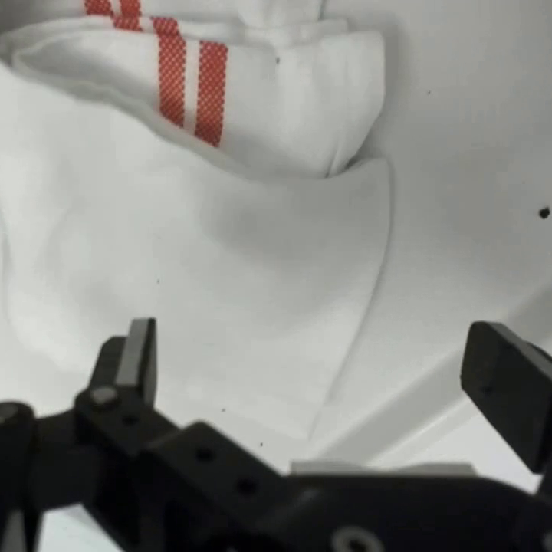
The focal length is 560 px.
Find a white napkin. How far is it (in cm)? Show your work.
Position in the image: (172, 228)
Opposite edges: (5, 220), (387, 231)
Apparent size = √((387 − 5)² + (231 − 220)²) = 382 px
Real size ≈ 16.4 cm
Distance from the camera = focal length × real size / apparent size = 560 × 16.4 / 382 = 24.0 cm
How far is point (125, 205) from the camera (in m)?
0.230
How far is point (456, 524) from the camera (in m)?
0.086
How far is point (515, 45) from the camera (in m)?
0.213
